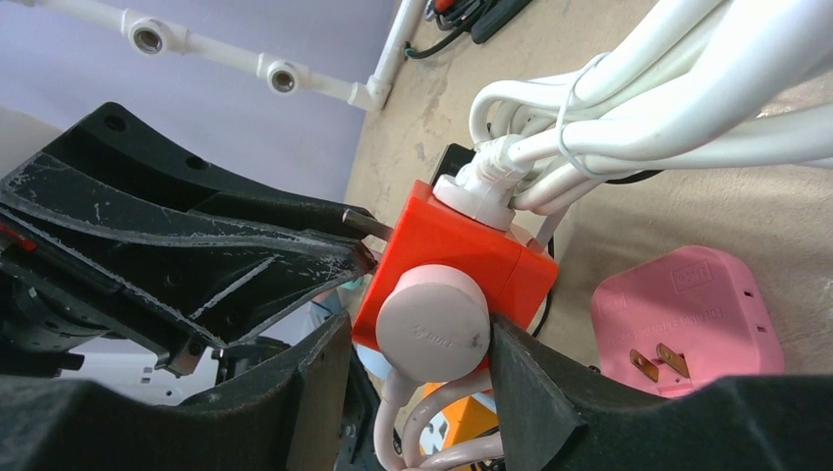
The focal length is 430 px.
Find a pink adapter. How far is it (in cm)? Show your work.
Pixel: (684, 329)
Opposite edges: (596, 341), (762, 303)
Size in the image = √((762 − 596)² + (341 − 303)²) = 170 px
Actual size ≈ 6.5 cm
Distance from the camera = focal length × actual size ÷ size in the image = 430 × 6.5 ÷ 170 = 16.4 cm
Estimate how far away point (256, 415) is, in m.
0.061
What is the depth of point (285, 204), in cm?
17.4
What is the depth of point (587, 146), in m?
0.097
